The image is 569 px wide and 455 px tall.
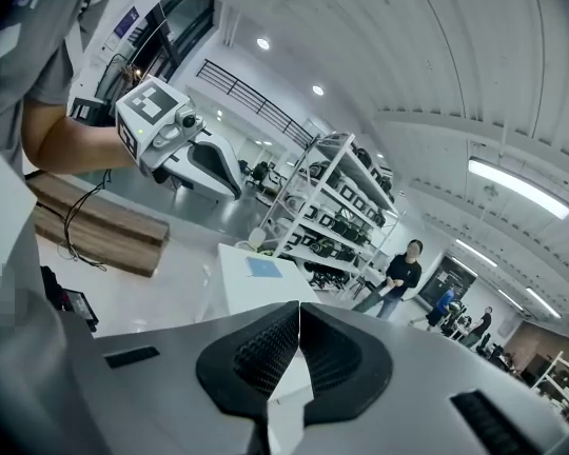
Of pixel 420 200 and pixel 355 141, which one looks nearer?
pixel 355 141

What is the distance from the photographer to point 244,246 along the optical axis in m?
1.880

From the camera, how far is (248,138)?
21.610ft

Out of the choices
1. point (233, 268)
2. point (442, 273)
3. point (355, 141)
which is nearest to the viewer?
point (233, 268)

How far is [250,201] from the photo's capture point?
4.114 meters

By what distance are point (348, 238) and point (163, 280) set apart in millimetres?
2339

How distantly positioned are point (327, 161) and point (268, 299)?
1.445 m

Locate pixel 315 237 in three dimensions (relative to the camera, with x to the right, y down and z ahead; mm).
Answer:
(421, 138, 2121)

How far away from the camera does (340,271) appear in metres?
2.898

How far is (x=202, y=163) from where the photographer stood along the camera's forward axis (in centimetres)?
20.1

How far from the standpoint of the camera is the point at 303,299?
892mm

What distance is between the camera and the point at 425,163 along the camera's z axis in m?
2.046

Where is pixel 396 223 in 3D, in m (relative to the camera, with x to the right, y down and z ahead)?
(2.004, -0.056, 2.444)

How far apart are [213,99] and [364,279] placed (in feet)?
26.026

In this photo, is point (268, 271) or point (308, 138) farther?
point (308, 138)

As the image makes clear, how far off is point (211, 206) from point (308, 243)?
5.472 feet

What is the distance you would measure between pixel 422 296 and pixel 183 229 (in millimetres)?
7777

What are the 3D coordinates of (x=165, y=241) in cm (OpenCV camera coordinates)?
(-142.5, 17.6, 168.8)

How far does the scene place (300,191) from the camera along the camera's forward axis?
5.758 ft

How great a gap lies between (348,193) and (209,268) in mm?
1882

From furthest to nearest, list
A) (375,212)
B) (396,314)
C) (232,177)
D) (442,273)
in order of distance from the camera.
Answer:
(442,273) > (396,314) > (375,212) > (232,177)

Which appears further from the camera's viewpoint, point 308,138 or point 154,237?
point 308,138

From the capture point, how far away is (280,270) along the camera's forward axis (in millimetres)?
1060
